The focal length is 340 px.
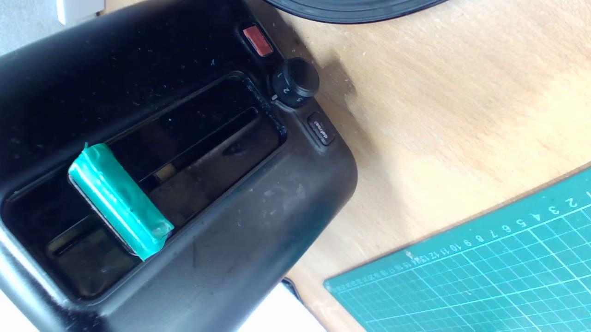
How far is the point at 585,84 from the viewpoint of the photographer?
180 millimetres

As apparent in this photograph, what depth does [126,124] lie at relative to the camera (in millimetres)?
188

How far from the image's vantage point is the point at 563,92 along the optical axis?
18.9 cm

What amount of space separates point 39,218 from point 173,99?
94mm

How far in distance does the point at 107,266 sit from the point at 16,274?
0.119 ft

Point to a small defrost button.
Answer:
[321,129]

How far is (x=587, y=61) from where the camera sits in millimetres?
174

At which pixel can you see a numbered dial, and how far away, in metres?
(295, 83), 0.240 metres

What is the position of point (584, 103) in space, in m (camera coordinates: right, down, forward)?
(0.164, -0.039, 0.185)

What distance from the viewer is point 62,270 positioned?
15.3cm

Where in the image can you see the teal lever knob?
[121,200]

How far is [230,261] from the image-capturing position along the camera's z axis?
196 millimetres

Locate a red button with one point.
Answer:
[258,40]

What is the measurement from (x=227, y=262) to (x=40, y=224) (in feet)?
0.30

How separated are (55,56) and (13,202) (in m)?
0.08

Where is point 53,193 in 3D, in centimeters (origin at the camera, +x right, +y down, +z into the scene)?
(-10.8, 0.9, 16.1)

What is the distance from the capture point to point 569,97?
7.41 inches

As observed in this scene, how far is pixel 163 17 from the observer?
22.2 centimetres
